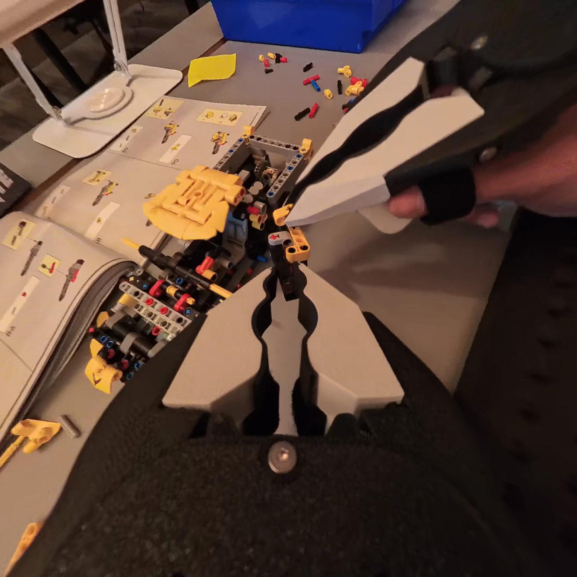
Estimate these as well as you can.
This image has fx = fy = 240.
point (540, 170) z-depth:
108 mm
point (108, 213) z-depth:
267 mm
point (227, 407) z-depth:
65 mm
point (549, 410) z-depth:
126 mm
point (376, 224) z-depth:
149 mm
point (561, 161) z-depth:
106 mm
